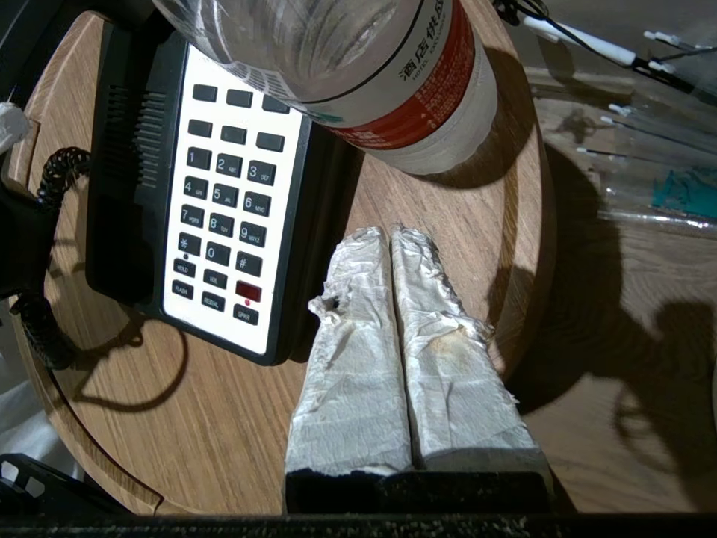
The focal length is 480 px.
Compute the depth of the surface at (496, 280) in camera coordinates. ~22.7 cm
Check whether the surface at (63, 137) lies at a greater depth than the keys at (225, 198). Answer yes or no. Yes
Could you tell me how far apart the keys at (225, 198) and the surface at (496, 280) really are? ~13.9 cm
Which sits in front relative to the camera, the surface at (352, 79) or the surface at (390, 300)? The surface at (390, 300)
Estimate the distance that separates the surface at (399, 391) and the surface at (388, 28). ~8.7 cm
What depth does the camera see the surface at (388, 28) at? ~11.7 cm
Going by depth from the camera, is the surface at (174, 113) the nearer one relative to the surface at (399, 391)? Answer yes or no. No
